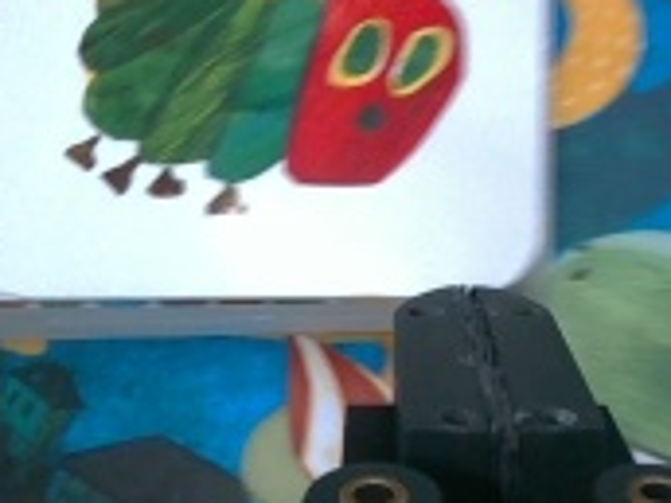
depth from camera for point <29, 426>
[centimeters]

From the viewpoint of this photo, point <29, 426> is 13.8cm away.

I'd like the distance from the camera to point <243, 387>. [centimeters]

From the viewpoint of this photo, point <243, 387> is 13.0cm away.

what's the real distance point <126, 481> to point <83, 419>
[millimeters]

The distance of point <126, 481> from point <83, 419> is about 14mm.

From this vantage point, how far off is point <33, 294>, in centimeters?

Along the camera's viewing axis, point <33, 294> is 13.6cm out.

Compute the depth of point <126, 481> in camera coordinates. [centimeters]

Point <126, 481> appears at a camera distance of 12.7cm.

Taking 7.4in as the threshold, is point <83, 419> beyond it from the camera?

no

